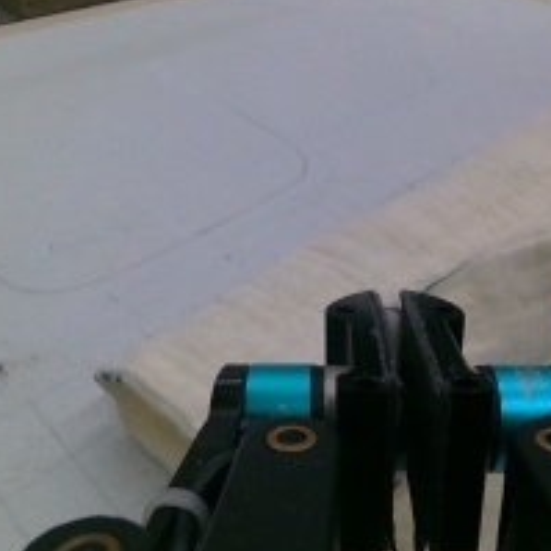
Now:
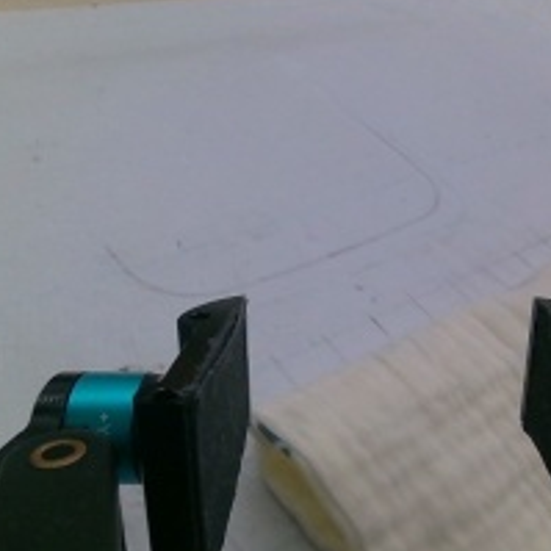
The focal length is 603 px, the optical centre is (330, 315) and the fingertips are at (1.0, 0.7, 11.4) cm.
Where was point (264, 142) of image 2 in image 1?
[135, 144]
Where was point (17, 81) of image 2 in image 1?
out of view
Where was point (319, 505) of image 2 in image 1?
[154, 411]
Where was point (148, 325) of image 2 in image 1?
[21, 324]
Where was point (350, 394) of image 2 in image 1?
[194, 331]
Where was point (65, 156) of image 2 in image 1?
out of view
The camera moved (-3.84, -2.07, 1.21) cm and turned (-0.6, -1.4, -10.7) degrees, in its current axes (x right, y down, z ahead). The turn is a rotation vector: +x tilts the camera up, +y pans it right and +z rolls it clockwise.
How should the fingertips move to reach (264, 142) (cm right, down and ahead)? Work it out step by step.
Match in image 1: (135, 144)
Lens distortion: small
With the camera's turn undone = (135, 144) rotated by (0.6, 1.4, 10.7) degrees = (186, 107)
Disparity in x = 186 - 264 = -78 px
Pixels from centre = 186 - 330 = -144 px
Depth = (focal length × move right - pixels from centre × move ahead) / disparity = (603 × (-3.84) - (-144) × 1.21) / (-78) = (-2315.52 - (-174.24)) / (-78) = -2141.28 / (-78) = 27.5 cm
Right of the camera = (x - centre x) × depth / focal length = (264 - 330) × 27.5 / 603 = -3.0 cm
Down from the camera = (y - centre y) × depth / focal length = (142 - 315) × 27.5 / 603 = -7.9 cm
Offset = (right, down, depth) - fingertips = (-3.0, -7.9, 27.5) - (1.0, 0.7, 11.4) = (-4.0, -8.6, 16.1) cm
Between the fingers? no
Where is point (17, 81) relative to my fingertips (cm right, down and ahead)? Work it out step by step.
Match in image 1: out of view, so can't triangulate
Estimated depth ≈ 26.6 cm
Right of the camera = (x - centre x) × depth / focal length = (17 - 330) × 26.6 / 603 = -13.8 cm
Down from the camera = (y - centre y) × depth / focal length = (81 - 315) × 26.6 / 603 = -10.3 cm
Offset = (right, down, depth) - fingertips = (-13.8, -10.3, 26.6) - (1.0, 0.7, 11.4) = (-14.8, -11.0, 15.2) cm
Between the fingers? no
